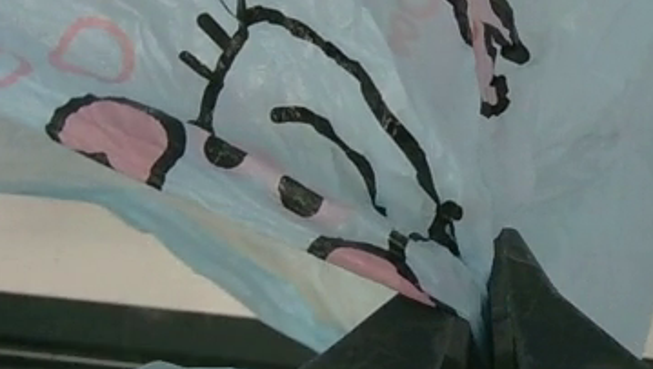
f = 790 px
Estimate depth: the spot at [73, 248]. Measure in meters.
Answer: 0.405 m
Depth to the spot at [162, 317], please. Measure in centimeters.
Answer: 39.1 cm
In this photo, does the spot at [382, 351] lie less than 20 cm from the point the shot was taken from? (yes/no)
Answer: yes
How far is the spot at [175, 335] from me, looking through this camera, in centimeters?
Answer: 38.9 cm
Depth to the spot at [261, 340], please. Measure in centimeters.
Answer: 37.3 cm
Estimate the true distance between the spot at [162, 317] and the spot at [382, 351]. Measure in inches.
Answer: 12.5 in
